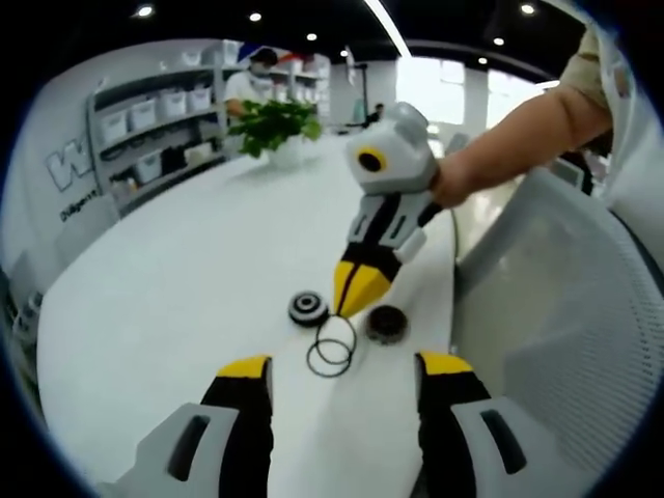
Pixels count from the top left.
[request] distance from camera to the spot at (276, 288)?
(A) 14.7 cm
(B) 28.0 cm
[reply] B
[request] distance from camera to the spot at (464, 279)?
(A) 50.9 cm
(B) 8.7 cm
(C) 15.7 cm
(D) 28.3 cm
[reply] D
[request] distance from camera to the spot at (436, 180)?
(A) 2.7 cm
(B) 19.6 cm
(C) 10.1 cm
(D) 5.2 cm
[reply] B
